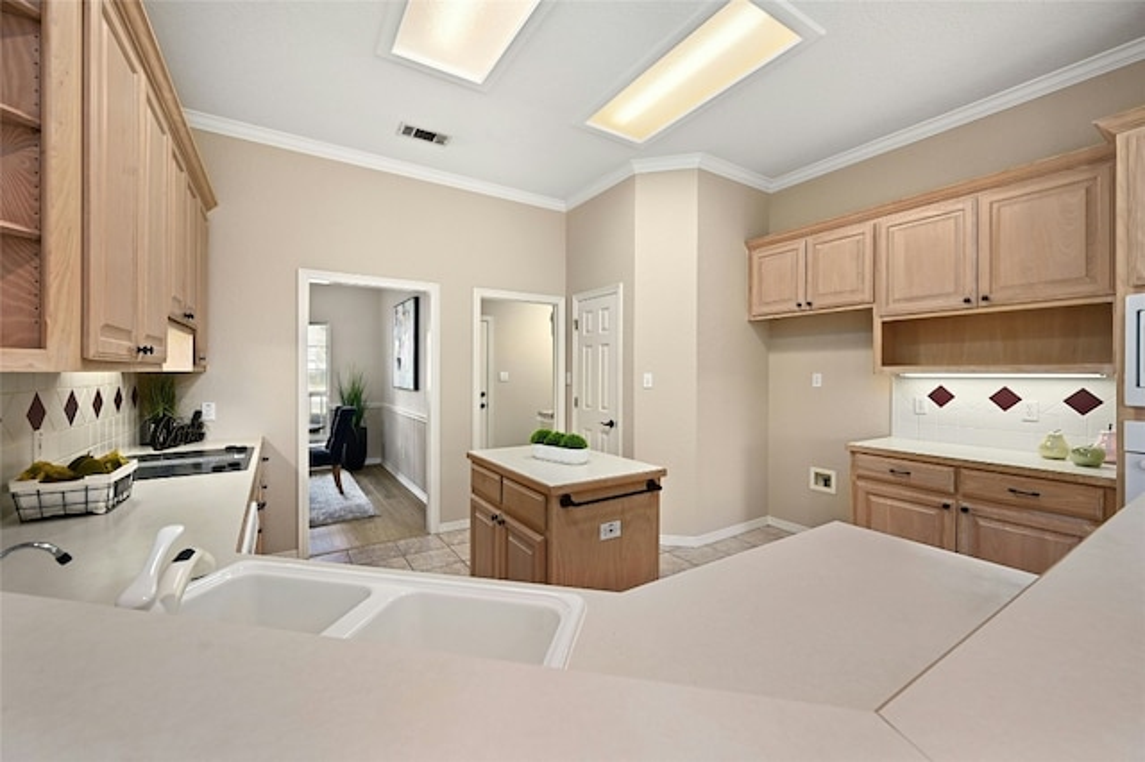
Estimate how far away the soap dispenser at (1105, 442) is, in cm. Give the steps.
Opposite edges: (1109, 423), (1108, 462)
Real size ≈ 19.1 cm
Size in pixels = √((1109 - 1108)² + (462 - 423)²) = 39 px
Focal length ≈ 490 px
Depth = focal length · real size / size in pixels = 490 · 19.1 / 39 = 240.0 cm
